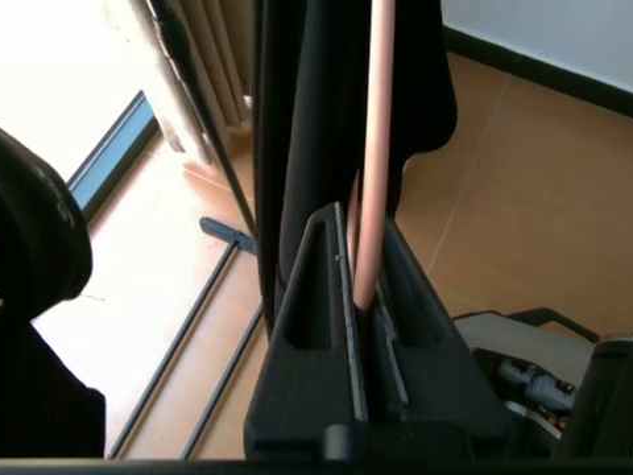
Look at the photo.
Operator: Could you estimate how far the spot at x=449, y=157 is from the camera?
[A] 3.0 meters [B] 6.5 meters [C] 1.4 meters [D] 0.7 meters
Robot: [C] 1.4 meters
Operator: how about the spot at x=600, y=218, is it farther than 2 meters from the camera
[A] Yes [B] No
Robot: [B] No
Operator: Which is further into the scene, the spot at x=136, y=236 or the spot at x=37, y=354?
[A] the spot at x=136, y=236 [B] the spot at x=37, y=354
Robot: [A] the spot at x=136, y=236
